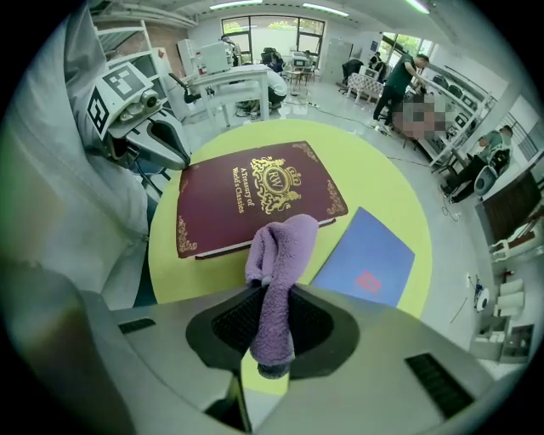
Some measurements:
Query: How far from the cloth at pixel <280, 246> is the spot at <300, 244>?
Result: 1.7 centimeters
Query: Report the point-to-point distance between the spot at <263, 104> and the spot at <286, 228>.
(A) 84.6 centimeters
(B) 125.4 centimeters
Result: (B)
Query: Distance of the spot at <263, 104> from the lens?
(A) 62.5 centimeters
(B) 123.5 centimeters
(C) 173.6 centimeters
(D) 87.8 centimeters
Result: (D)
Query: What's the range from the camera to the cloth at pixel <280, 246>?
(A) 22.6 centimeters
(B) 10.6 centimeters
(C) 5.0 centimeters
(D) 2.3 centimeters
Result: (B)
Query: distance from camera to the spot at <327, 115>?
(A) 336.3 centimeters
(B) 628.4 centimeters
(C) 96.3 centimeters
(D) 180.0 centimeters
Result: (D)
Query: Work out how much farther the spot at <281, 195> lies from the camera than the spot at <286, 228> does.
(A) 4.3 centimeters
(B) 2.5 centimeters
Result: (A)
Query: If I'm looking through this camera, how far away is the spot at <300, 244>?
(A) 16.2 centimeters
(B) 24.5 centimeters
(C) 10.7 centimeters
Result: (C)
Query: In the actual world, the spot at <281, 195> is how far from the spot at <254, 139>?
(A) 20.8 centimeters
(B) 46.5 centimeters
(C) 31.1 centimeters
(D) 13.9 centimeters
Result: (A)
